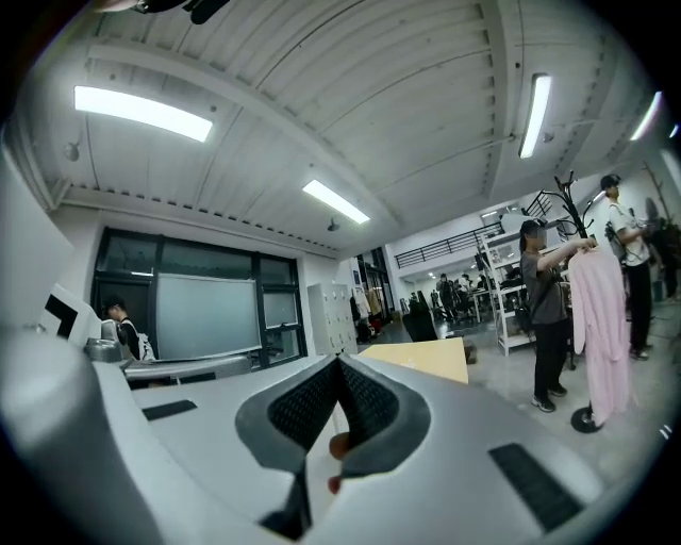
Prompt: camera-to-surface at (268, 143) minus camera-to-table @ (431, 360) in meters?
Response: 0.22 m

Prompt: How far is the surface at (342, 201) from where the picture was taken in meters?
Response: 1.82 m

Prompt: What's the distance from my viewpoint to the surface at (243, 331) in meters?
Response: 2.37 m

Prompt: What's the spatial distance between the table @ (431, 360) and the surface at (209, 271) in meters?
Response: 3.11 m

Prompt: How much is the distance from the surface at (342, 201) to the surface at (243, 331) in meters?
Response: 2.51 m

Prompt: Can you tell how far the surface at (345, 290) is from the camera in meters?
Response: 3.57 m

